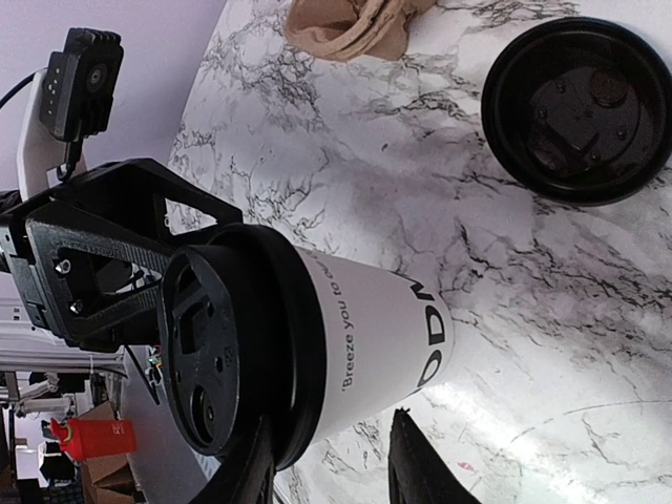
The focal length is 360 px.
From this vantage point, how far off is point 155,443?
50.5 centimetres
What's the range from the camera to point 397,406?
19.0 centimetres
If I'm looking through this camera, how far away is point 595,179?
12.1 centimetres
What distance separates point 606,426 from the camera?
10.9 centimetres
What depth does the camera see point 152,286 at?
14.2 centimetres
